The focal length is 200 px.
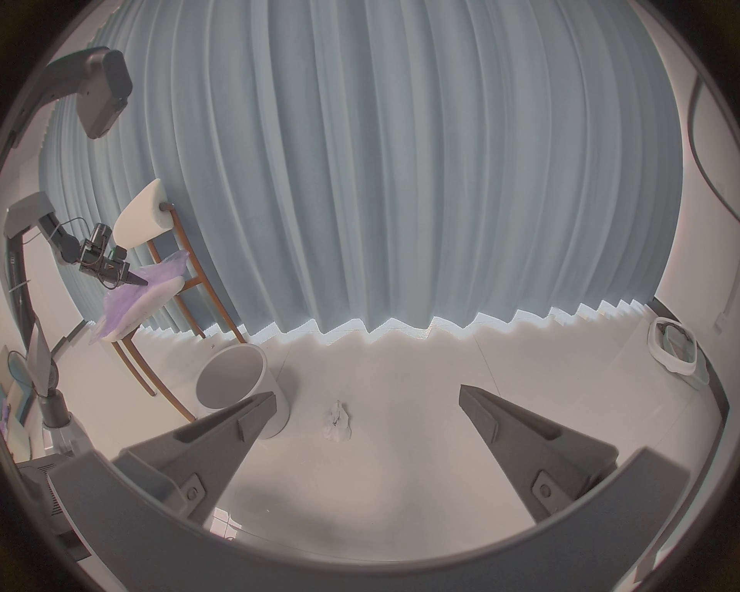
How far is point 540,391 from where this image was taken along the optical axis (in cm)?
51.9

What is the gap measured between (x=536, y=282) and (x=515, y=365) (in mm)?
368

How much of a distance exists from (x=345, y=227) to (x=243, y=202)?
0.370m

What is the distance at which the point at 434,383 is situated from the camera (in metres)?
0.636

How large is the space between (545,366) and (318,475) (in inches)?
34.30

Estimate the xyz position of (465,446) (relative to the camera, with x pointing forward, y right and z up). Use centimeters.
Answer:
(44.3, 27.0, -42.2)

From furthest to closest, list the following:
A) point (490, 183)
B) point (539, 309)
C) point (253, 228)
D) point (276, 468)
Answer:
point (539, 309) → point (253, 228) → point (490, 183) → point (276, 468)

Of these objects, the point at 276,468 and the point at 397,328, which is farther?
the point at 397,328

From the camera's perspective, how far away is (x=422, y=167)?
494 millimetres

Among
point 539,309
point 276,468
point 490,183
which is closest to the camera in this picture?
point 276,468

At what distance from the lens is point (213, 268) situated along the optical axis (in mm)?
718

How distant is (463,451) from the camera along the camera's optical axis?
433mm

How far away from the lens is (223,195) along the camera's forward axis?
23.45 inches

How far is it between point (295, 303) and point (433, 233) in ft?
2.080

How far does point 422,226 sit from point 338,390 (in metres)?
0.610

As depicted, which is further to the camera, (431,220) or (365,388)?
(365,388)

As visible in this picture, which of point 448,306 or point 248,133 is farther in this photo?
point 448,306

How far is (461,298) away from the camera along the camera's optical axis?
0.745 m

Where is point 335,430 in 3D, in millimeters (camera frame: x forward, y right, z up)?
(510, -97, -390)

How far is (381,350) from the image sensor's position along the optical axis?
31.26 inches

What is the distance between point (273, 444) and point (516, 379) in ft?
2.770

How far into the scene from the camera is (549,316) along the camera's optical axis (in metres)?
0.797

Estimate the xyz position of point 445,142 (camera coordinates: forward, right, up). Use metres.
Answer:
(0.452, 0.215, 0.431)
